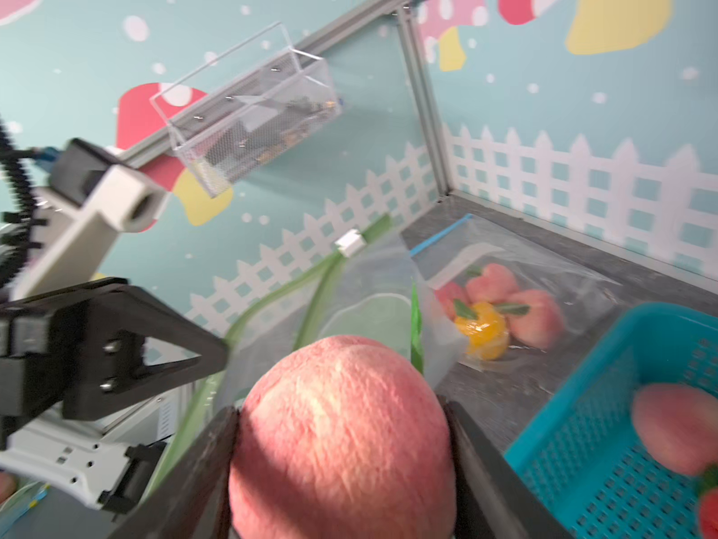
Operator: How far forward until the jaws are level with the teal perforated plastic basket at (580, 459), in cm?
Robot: 13.0 centimeters
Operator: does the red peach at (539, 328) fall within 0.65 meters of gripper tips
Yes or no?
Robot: Yes
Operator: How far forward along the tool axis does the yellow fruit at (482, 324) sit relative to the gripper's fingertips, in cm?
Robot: 27.1 centimeters
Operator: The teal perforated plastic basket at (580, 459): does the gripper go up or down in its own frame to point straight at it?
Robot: Down
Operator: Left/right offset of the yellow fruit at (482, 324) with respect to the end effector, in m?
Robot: 0.192 meters right
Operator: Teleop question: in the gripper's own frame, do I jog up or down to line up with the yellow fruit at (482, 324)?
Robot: Down
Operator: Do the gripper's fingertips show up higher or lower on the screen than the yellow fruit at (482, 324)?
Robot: Lower
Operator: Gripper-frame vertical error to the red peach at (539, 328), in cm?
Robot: 15.9 centimeters down
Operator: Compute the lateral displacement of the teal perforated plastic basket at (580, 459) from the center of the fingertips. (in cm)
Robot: 24.4 centimeters right
